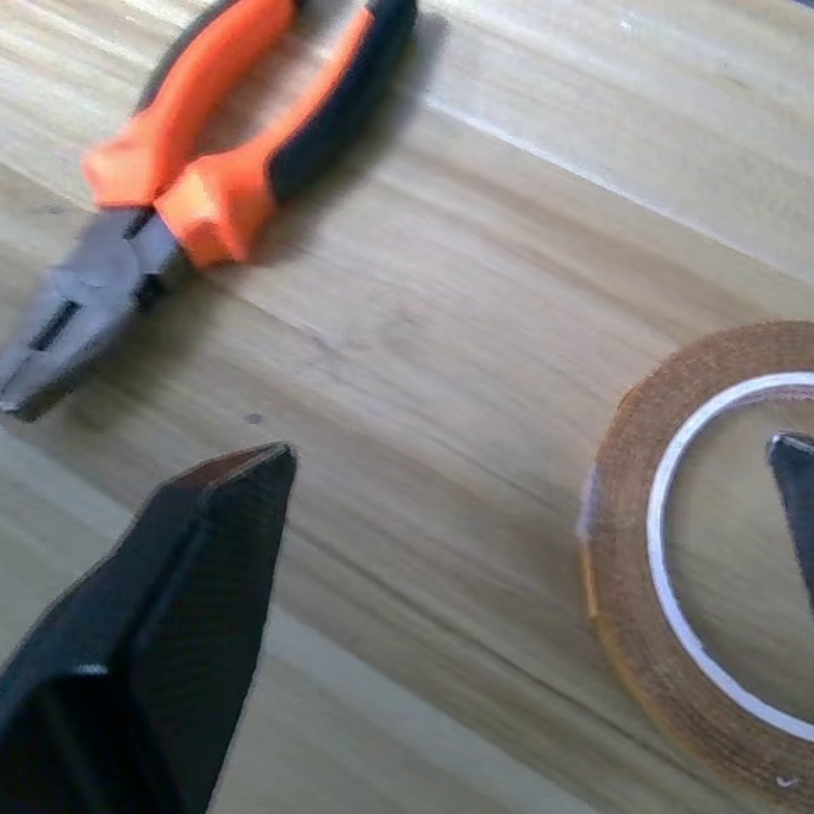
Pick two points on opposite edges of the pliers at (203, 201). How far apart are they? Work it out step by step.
True size ≈ 4.4 cm
Edge pixels: (120, 131), (251, 241)
Apparent size = √((251 - 120)² + (241 - 131)²) = 171 px
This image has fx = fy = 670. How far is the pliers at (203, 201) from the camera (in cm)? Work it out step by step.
Depth = focal length · true size / apparent size = 670 · 4.4 / 171 = 17.2 cm
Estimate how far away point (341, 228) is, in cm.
17.7
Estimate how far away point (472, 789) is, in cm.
13.4
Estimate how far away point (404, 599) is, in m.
0.146
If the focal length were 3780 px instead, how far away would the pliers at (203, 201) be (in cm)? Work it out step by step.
Depth = focal length · true size / apparent size = 3780 · 4.4 / 171 = 97.3 cm
